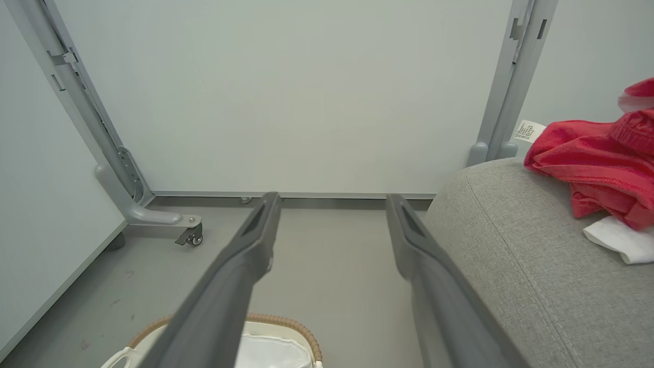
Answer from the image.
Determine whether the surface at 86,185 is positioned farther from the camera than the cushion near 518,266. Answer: yes
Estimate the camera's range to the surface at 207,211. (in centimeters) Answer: 86.5 centimeters
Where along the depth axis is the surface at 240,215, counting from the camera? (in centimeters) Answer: 83.5 centimeters
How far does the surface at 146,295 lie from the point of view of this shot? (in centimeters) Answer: 62.3 centimeters
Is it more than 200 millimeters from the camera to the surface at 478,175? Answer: yes
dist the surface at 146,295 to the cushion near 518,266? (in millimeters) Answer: 742 millimeters
